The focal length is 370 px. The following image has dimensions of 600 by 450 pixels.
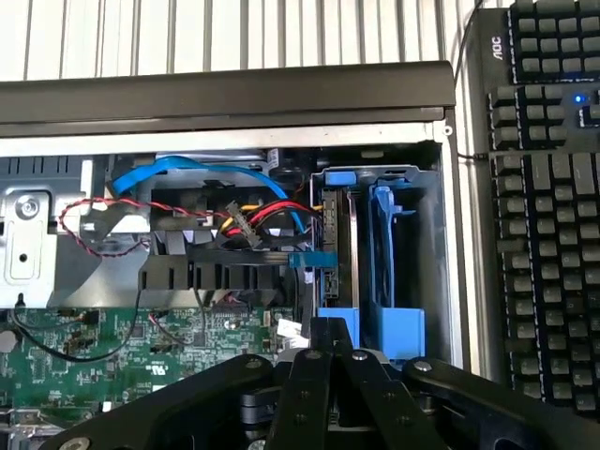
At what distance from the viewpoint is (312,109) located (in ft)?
0.627

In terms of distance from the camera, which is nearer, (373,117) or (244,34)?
(373,117)

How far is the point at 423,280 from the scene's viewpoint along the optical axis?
228 mm

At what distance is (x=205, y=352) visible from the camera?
33.5 centimetres

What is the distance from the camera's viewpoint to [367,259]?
239 millimetres

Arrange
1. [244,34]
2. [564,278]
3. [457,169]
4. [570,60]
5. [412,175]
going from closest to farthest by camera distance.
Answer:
[457,169] → [412,175] → [564,278] → [570,60] → [244,34]

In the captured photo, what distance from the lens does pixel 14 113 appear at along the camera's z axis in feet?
0.668

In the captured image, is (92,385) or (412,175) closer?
(412,175)

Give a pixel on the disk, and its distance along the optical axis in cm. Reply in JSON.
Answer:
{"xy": [354, 248], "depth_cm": 20.4}

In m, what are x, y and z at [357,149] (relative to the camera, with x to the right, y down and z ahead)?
(0.031, -0.042, 0.195)

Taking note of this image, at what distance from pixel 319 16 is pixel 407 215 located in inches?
10.95

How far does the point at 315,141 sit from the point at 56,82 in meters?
0.152

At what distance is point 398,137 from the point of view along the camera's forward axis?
189 millimetres

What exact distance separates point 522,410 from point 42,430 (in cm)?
40.4

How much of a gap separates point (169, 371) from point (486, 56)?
423 millimetres

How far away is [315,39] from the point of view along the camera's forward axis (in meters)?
0.394

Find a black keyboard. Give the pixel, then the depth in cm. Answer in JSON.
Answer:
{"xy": [548, 206], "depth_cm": 31.4}

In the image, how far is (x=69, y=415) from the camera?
0.337m

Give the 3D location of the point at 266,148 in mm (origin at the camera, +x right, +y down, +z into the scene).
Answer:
(-17, -42, 194)
